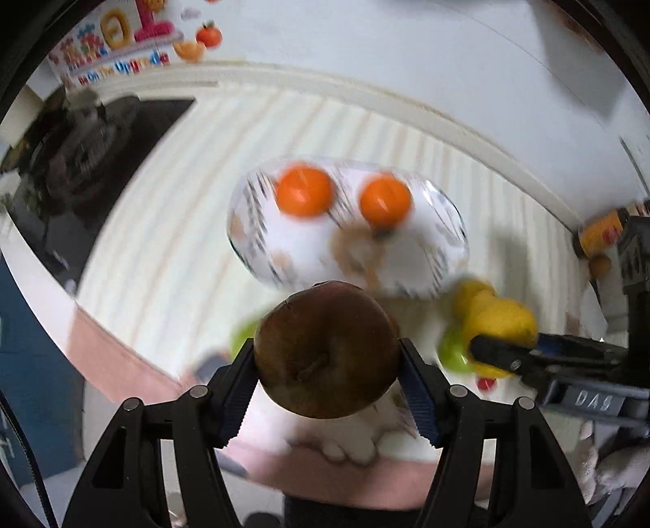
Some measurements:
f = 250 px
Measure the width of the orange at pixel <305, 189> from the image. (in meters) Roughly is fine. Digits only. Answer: 0.06
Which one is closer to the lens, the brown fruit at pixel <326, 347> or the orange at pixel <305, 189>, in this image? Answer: brown fruit
